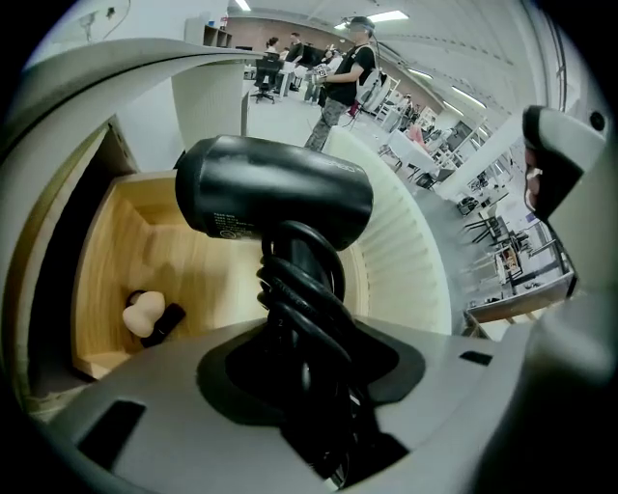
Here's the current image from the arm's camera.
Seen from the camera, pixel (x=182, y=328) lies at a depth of 14 centimetres.
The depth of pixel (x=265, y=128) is 171 centimetres.
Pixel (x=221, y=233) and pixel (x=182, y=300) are 15 centimetres apart.
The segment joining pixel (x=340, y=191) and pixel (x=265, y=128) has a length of 243 centimetres.
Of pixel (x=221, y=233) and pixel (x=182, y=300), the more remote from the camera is pixel (x=182, y=300).
